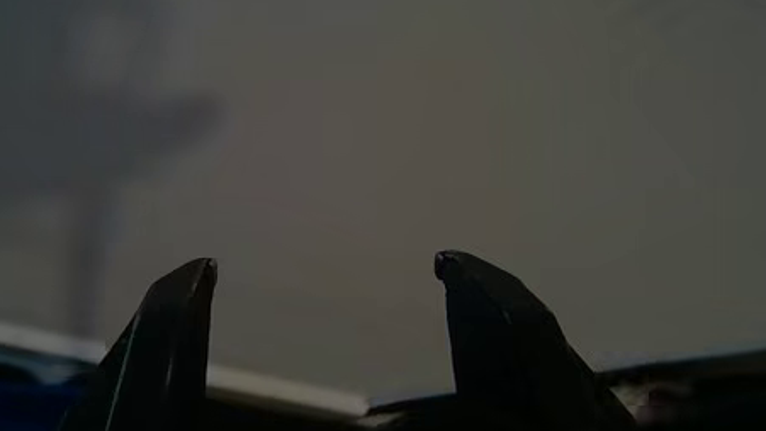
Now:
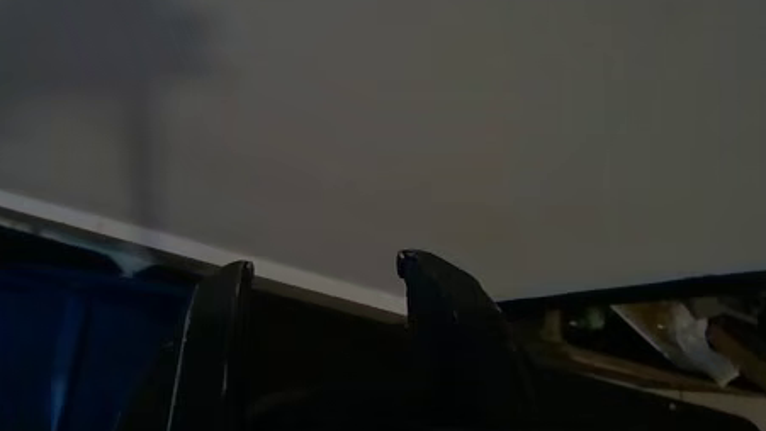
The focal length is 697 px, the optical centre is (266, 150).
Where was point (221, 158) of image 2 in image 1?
[152, 258]
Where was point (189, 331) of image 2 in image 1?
on the gripper
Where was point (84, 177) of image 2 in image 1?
out of view
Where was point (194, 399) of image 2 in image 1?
on the gripper
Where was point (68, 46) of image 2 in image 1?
out of view
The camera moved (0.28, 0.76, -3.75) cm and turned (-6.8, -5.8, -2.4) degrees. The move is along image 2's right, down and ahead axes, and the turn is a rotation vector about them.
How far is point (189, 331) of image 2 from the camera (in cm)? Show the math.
Same point in image 1: it moves with the camera, so can't triangulate
Depth by eye: about 9.1 cm
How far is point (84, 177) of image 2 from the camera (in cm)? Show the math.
Same point in image 1: out of view, so can't triangulate
Depth by eye: about 55.4 cm
